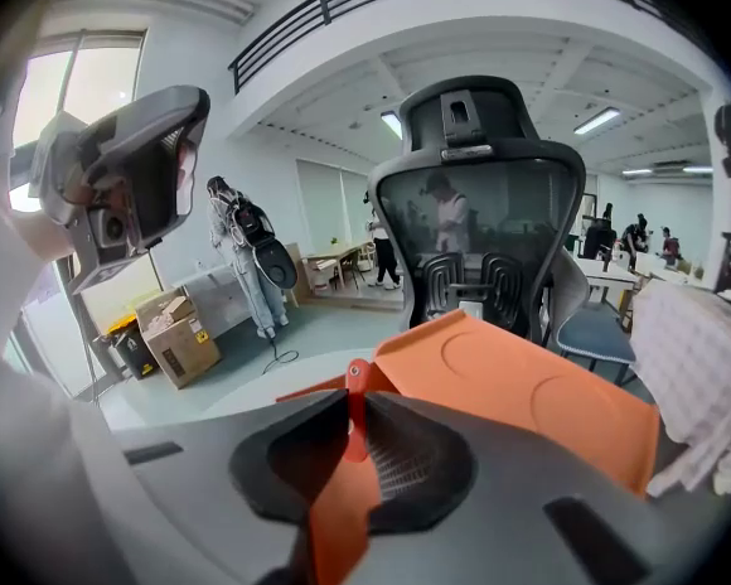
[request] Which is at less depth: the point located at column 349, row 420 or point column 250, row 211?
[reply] point located at column 349, row 420
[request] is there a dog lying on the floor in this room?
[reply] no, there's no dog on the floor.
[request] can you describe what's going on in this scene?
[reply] a gripper is holding something orange-red close to the camera, with a dark mesh-backed office chair just beyond it. behind that is a bright white-walled indoor space with several people, some tables and chairs, and big windows on the left. one person in pale clothes is wearing a black pack on their back.
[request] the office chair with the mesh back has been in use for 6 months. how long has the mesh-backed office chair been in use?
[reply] it has been in use for 6 months.
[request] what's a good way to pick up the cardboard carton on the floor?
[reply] support it from underneath with both hands
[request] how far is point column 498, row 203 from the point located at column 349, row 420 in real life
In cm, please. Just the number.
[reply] 47.7
